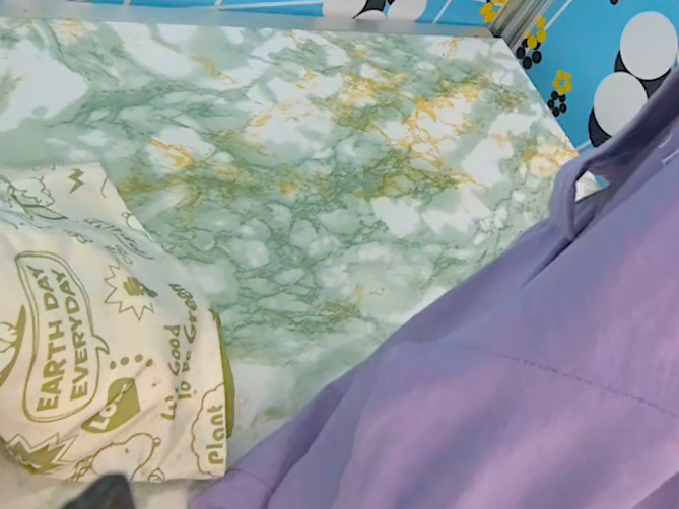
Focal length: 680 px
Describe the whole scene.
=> A green and white marbled surface with golden veins fills much of the view, with a piece of purple fabric lying across the right side and a cream item with olive-green print on the left. Behind the surface are bright blue panels decorated with white and black round shapes and small yellow flowers.
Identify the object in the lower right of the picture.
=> It is a piece of light purple fabric, possibly a garment.
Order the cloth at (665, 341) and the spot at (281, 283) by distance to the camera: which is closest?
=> The cloth at (665, 341)
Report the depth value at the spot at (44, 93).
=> 53.3 centimetres
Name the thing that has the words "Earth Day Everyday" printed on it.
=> A cream fabric item with olive-green print
